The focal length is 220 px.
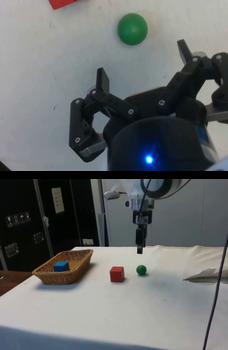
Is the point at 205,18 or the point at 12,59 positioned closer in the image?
the point at 205,18

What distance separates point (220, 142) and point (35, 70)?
1.387ft

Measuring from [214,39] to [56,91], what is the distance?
28.9 cm

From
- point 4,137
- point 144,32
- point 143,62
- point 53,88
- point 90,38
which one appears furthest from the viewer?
point 4,137

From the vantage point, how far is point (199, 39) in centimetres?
34.3

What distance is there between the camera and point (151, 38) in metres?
0.34

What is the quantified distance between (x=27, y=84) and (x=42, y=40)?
101mm

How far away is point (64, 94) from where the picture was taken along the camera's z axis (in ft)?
1.38

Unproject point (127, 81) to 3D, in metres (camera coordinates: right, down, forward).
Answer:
(0.024, -0.014, 0.397)

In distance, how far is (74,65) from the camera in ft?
1.24

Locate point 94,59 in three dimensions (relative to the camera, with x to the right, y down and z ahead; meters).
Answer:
(-0.035, -0.052, 0.369)

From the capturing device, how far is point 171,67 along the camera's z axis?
37.5 cm

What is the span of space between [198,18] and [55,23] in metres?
0.21

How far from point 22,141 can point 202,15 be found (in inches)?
18.03

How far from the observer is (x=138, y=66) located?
14.82 inches

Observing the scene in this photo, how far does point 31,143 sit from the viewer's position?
518 mm

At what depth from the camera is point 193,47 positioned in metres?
0.35

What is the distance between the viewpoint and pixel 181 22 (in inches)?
12.85

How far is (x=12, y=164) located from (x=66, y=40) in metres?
0.41

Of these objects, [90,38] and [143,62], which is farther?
[143,62]

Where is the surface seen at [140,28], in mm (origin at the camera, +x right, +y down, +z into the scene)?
(35, -83, 298)

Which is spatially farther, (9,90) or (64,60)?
(9,90)

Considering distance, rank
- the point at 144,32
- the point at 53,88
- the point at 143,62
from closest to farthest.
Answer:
1. the point at 144,32
2. the point at 143,62
3. the point at 53,88
